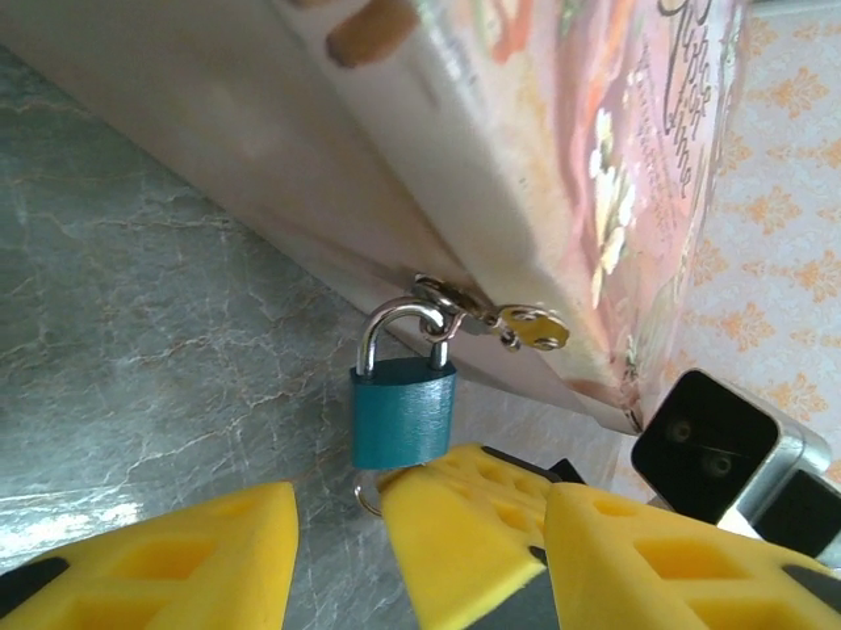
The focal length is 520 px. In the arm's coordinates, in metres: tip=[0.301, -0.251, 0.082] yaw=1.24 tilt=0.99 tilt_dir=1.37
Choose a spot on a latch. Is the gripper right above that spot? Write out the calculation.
Latch: at (454, 306)
Going straight down, the gripper lands at: (193, 405)
Error right in the image ≈ 0.027 m
Error up in the image ≈ 0.028 m
Image right, in the arm's axes = (cos(yaw), sin(yaw)) = (cos(1.24), sin(1.24)) = (0.325, 0.946)
Image up, in the arm's axes = (-sin(yaw), cos(yaw)) = (-0.946, 0.325)
Move = error right × image right + error up × image up = 0.027 × (0.325, 0.946) + 0.028 × (-0.946, 0.325) = (-0.018, 0.035) m
Target = tip + move = (0.301, -0.251) + (-0.018, 0.035) = (0.283, -0.216) m
Length of the move = √((-0.018)² + 0.035²) = 0.039 m
Lined up (within 0.02 m)? 0.039 ≥ 0.02, so no
